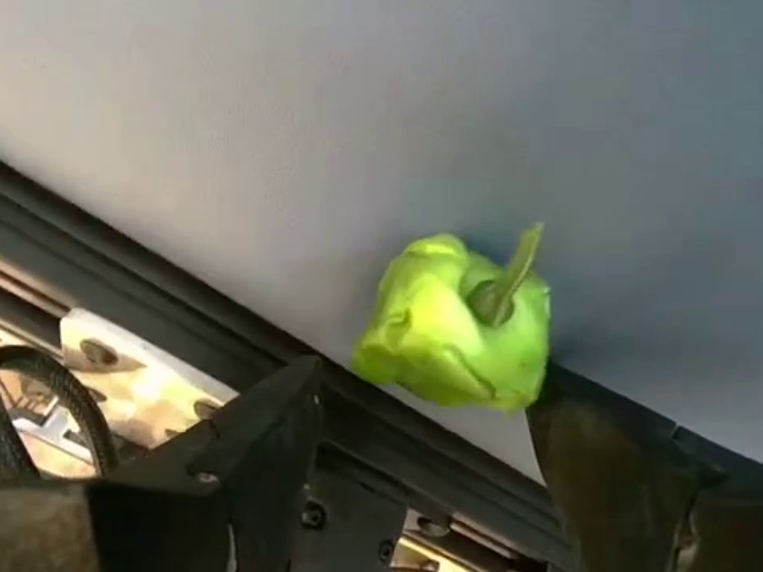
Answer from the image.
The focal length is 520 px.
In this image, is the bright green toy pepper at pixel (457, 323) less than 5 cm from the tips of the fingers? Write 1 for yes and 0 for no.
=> 1
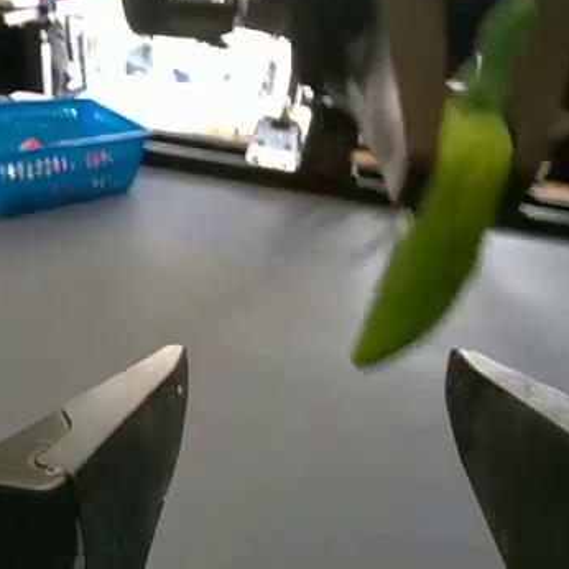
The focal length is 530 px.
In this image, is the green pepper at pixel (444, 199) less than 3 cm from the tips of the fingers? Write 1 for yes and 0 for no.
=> 0
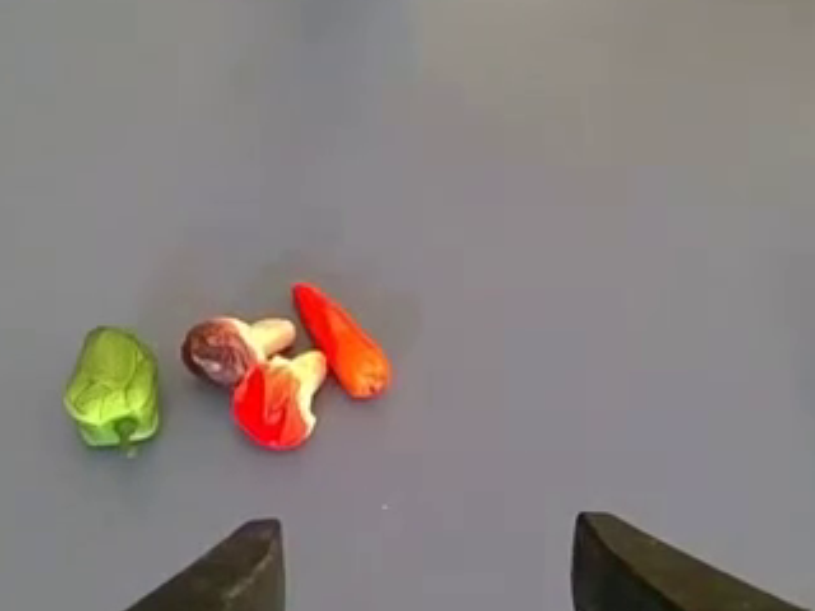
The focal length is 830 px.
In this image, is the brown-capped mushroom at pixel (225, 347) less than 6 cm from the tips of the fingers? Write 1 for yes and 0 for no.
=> 0
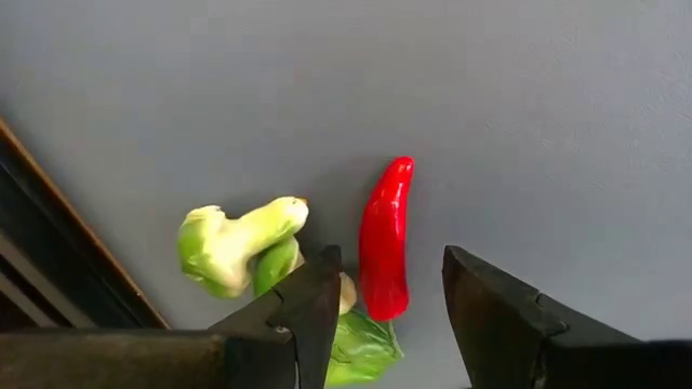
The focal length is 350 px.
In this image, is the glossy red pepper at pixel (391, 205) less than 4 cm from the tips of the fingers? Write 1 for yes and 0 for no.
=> 1
